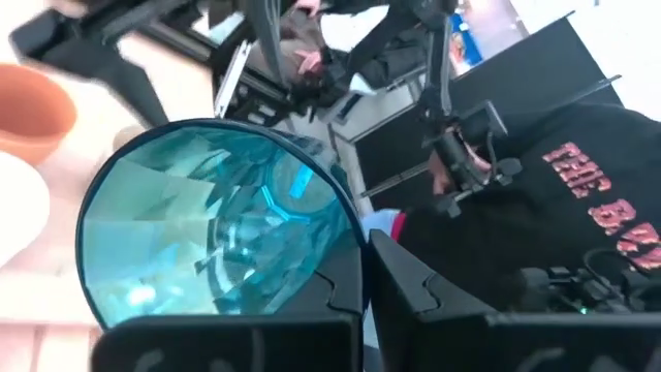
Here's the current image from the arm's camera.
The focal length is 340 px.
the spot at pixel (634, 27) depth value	214 cm
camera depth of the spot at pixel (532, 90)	205 cm
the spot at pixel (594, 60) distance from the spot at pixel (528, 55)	35 cm
